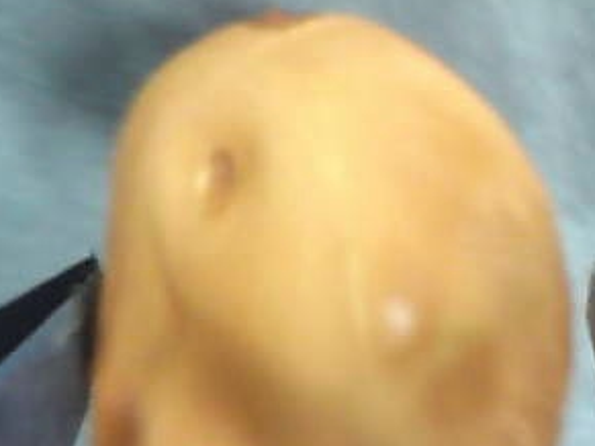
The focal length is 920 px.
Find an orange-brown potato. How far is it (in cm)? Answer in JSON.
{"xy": [334, 346], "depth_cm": 9.4}
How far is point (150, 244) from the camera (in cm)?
10.7
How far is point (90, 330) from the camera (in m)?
0.12
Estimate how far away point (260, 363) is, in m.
0.10
